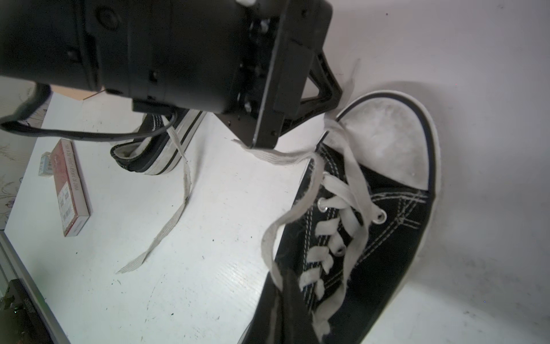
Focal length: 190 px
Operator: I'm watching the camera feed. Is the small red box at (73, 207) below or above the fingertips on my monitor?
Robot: Above.
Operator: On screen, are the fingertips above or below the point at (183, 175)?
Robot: Below.
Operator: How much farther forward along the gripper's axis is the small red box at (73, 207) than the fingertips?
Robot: 19 cm.
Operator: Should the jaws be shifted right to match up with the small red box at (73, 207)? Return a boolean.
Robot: False
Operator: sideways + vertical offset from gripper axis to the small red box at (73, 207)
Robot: 34 cm left, 10 cm down.
